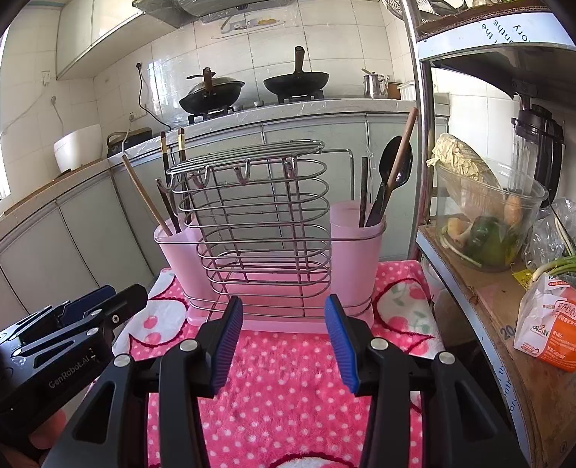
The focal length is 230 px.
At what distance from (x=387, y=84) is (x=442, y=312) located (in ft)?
3.197

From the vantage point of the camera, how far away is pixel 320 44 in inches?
40.19

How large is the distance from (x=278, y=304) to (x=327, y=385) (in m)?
0.127

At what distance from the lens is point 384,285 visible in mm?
350

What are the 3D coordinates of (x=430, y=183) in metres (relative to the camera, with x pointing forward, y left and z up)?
(0.403, -0.289, 0.105)

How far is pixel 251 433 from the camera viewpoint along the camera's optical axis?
0.592 feet

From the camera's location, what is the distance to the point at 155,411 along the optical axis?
195mm

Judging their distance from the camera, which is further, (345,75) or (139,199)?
(345,75)

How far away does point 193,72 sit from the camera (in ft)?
3.620

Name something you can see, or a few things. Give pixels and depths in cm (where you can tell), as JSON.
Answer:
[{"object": "orange carton", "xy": [553, 337]}, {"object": "black spoon", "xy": [387, 159], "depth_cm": 20.8}, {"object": "wire rack", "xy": [257, 227]}, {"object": "pink dotted towel", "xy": [284, 394], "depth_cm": 22.4}, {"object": "kettle", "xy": [374, 85], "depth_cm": 88.9}, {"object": "pink utensil holder", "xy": [357, 250], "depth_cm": 21.9}]

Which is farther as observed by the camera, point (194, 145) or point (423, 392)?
point (194, 145)

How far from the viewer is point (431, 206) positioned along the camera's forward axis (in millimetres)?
438

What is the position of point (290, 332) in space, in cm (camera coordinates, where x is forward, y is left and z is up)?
(30.6, -0.3, -13.7)

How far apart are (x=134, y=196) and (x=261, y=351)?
3.303 feet

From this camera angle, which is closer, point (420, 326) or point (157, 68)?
point (420, 326)

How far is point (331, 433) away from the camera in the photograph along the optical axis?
17.3cm

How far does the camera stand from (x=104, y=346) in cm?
7.5

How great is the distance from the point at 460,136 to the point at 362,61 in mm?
780
